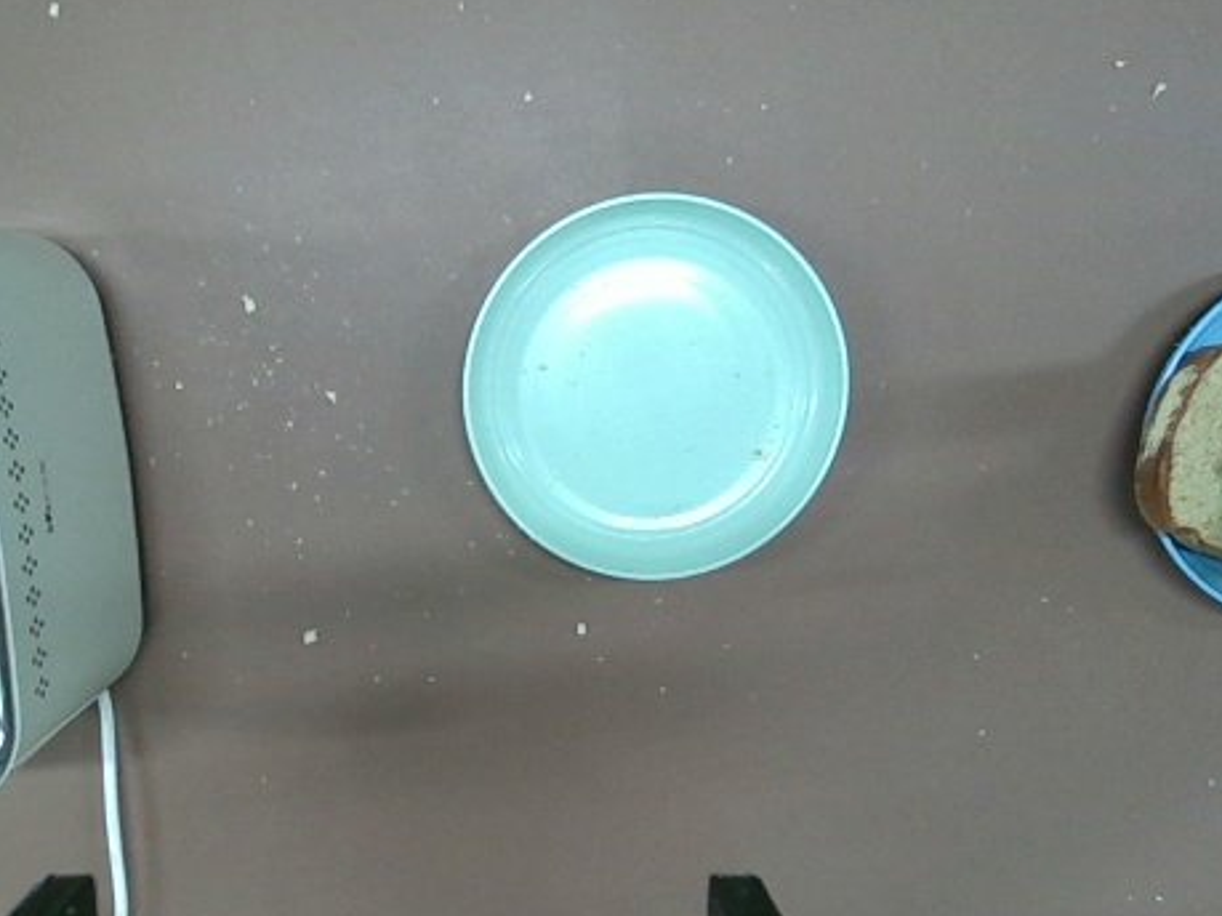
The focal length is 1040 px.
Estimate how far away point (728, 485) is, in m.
0.556
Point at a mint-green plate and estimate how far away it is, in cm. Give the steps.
Location: (658, 384)
Edge pixels: (461, 386), (850, 386)
Apparent span = 850 − 461 = 389 px
Real span ≈ 20.0 cm
Depth = focal length × real span ÷ apparent span = 1040 × 20.0 ÷ 389 = 53.5 cm
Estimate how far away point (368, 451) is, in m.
0.562
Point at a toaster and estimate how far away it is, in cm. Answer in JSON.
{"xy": [14, 440], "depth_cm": 41.7}
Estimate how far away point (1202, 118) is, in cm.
52.6
